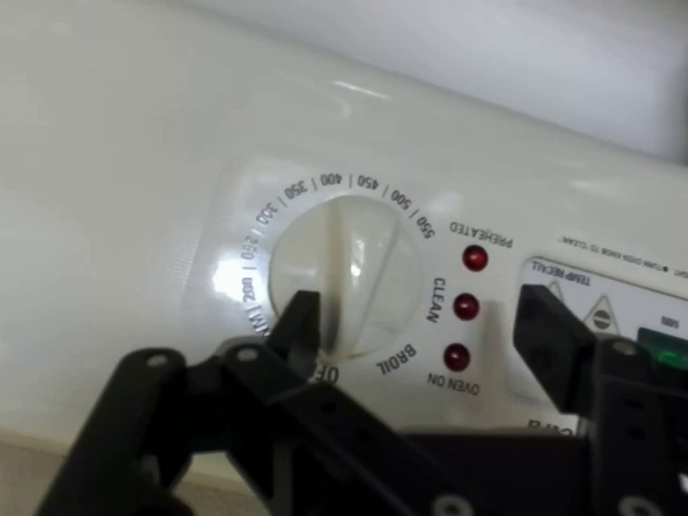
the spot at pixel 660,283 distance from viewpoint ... 20.5 cm
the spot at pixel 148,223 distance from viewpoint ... 16.9 cm
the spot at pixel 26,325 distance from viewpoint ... 15.7 cm
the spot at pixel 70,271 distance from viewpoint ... 16.2 cm
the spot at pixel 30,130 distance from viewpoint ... 16.5 cm
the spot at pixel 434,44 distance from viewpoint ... 29.0 cm
